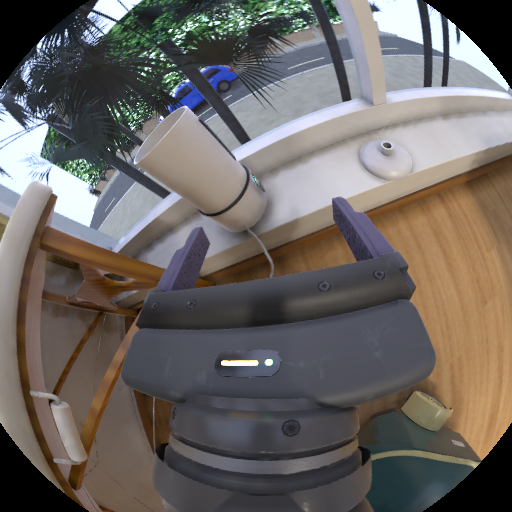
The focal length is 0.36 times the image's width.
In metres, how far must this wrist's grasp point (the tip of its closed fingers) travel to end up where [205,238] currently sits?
0.055

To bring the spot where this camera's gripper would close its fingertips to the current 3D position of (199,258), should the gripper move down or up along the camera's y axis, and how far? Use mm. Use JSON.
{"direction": "down", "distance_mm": 31}

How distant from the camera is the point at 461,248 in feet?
0.959

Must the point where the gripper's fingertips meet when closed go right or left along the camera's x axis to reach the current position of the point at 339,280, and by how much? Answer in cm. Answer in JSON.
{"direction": "right", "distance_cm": 2.0}

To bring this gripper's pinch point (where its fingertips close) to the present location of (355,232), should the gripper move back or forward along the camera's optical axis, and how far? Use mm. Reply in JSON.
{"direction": "back", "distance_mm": 53}

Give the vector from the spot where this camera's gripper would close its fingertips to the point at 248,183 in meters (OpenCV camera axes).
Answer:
(-0.025, -0.123, 0.215)

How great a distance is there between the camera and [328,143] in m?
0.417

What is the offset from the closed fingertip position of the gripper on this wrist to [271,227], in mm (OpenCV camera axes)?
(28, -39, 283)

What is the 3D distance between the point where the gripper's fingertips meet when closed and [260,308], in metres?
0.102

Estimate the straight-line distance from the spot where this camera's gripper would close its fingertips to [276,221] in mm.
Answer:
289

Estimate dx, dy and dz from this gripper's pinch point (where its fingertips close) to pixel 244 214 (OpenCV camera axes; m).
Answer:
(-0.035, -0.064, 0.254)

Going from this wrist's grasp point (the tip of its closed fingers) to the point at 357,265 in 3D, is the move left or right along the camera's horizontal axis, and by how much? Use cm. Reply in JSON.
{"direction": "right", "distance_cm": 2.8}

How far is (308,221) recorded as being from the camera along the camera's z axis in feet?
1.408

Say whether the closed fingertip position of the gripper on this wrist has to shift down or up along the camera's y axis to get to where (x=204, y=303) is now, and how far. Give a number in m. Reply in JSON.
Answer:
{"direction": "down", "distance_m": 0.047}

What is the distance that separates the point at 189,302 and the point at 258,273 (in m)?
0.518

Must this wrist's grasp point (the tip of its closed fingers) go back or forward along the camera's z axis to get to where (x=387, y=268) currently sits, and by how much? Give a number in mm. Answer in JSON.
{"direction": "back", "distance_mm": 95}

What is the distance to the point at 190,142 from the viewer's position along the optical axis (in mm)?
234

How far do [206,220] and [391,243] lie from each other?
0.553m

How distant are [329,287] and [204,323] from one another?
0.044m

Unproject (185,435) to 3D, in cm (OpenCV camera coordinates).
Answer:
(-1.6, 4.2, 2.6)
